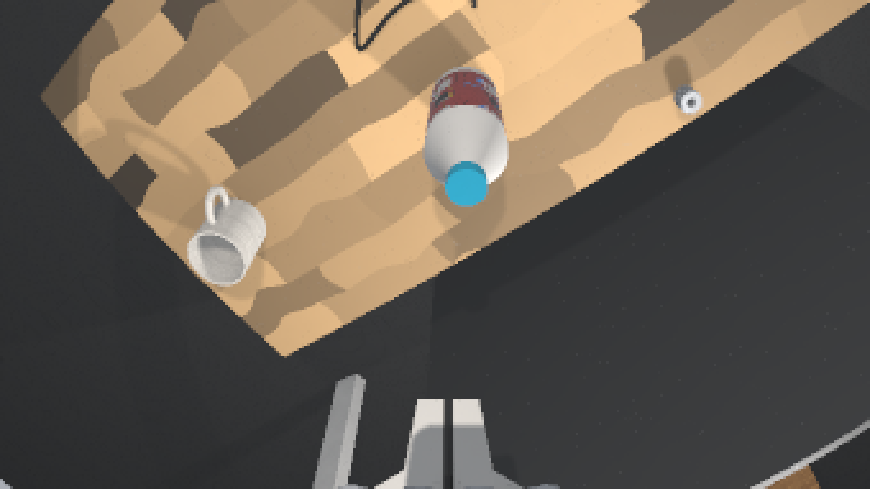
Prompt: aim check on the spot at (464, 39), tolerance 50 millimeters
Answer yes or no.
Response: No.

Prompt: Where is the bottle left-right relative to the gripper fingers, and how far?
Response: Right by 13 millimeters.

Prompt: Please tell me the depth of the bottle as seen from the camera.
Response: 418 millimeters.

Prompt: In the direction the fingers point, how far is the spot at (464, 39) ahead of the jaws?
Response: 444 millimeters.

Prompt: How far do you have to raise or lower the gripper, in its own frame, to point straight at the bottle?
Response: Up by 10 millimeters.

